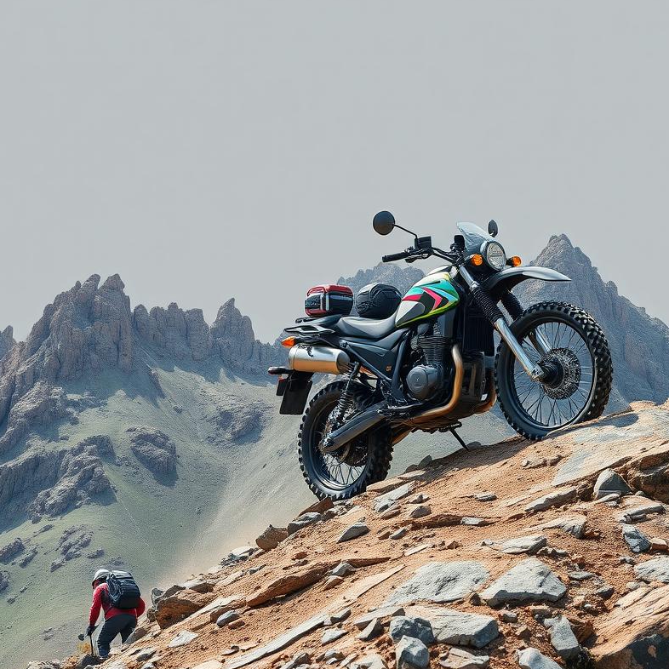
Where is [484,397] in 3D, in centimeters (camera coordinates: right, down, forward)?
(210, 88, 1164)

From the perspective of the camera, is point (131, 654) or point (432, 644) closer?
point (432, 644)

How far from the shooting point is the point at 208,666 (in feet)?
22.4

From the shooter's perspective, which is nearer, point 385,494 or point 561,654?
point 561,654

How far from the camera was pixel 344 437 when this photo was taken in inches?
488

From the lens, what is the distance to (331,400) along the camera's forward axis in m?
13.4

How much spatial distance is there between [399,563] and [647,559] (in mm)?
2120

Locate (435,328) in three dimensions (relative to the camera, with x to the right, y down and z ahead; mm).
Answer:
(1413, -76, 11642)

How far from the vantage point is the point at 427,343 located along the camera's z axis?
11680mm

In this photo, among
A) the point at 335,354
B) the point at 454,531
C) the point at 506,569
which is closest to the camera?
the point at 506,569

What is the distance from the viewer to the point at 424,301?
1195 centimetres

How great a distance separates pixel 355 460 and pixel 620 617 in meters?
7.14

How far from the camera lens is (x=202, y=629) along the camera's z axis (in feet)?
26.8

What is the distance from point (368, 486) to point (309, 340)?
299 centimetres

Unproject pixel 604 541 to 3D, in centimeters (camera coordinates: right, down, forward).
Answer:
(223, 171, 684)

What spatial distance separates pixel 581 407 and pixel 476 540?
12.1 feet

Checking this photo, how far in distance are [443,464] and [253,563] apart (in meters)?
3.02

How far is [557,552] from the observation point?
6.61 m

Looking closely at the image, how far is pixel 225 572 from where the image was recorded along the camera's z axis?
11361 millimetres

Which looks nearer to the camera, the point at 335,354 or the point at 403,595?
the point at 403,595

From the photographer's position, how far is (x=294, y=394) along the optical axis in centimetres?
1428

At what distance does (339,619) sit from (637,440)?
13.7 feet

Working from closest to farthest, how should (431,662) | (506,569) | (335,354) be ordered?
(431,662) < (506,569) < (335,354)
